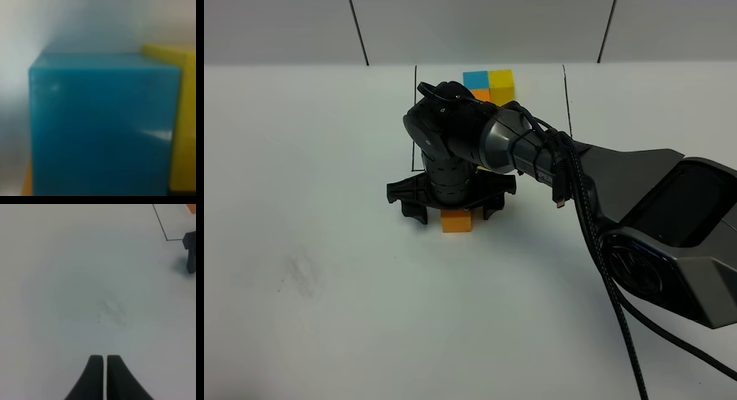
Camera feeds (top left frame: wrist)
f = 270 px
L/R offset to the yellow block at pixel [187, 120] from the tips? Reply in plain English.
30 mm right or so.

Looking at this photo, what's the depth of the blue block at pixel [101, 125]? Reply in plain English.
Depth: 71 mm.

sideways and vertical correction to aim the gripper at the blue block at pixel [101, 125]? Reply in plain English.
That's 6 mm right and 41 mm up.

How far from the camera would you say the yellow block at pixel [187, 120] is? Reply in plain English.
Somewhere near 72 mm.

